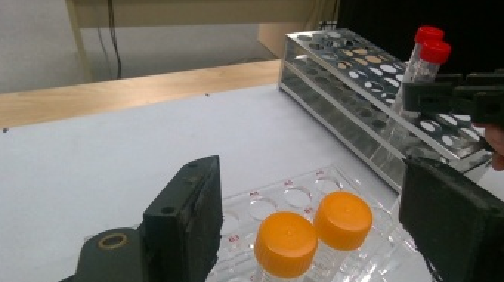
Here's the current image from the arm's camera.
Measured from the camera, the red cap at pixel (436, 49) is 24.9 cm away.
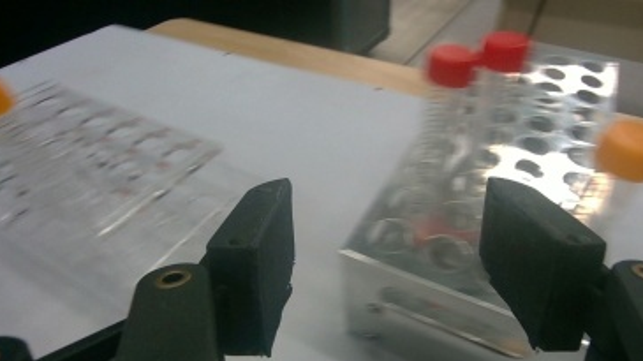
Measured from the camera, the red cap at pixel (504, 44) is 15.6 cm away.
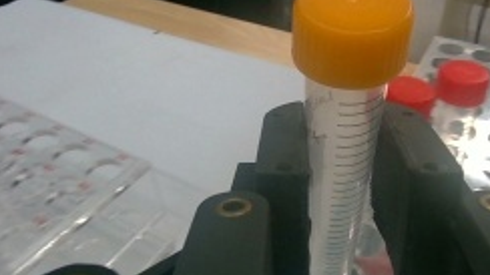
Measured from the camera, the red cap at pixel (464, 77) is 17.0 cm away.
